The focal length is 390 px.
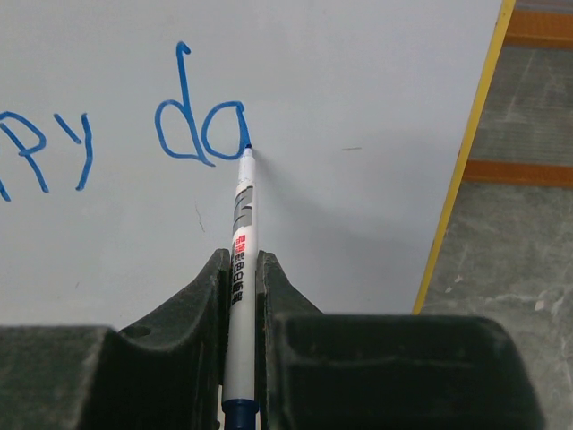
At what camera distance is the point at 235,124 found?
0.622 feet

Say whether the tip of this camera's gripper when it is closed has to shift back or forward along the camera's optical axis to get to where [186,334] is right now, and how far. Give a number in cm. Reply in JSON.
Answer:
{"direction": "back", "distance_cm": 7.4}

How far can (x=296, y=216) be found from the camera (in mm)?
232

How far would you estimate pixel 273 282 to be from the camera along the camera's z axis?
4.39 inches

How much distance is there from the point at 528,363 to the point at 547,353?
0.02m

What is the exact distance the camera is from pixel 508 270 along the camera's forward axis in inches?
14.77

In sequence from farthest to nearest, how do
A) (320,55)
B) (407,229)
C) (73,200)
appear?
(407,229)
(73,200)
(320,55)

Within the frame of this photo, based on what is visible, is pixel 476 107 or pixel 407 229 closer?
pixel 476 107

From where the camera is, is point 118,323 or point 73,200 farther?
point 118,323

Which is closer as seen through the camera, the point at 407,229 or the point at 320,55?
the point at 320,55

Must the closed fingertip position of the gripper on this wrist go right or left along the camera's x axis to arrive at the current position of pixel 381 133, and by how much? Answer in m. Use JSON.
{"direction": "right", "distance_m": 0.065}

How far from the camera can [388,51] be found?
0.18m

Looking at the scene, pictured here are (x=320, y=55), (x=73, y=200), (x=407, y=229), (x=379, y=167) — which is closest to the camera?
(x=320, y=55)

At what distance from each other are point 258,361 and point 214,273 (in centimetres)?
3.0

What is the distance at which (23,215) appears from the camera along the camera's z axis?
19.7 centimetres

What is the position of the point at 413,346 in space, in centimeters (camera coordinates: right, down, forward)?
(1.1, 1.1, 3.5)

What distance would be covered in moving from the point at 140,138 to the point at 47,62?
49 mm

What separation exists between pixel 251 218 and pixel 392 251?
13.9 centimetres

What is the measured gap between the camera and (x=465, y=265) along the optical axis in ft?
1.22

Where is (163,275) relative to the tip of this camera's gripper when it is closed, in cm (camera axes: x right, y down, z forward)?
(-6.3, 2.0, 9.1)

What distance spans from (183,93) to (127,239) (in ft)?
0.30

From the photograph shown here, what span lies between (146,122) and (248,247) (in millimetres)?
85

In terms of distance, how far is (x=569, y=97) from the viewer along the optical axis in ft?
1.43

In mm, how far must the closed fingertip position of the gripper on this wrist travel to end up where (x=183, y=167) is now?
76

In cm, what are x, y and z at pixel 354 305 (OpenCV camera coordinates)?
(5.0, 6.8, 29.3)

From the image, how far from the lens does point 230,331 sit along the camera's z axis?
4.41 inches

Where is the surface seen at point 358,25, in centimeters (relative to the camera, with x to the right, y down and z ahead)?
(3.1, -8.3, 17.2)
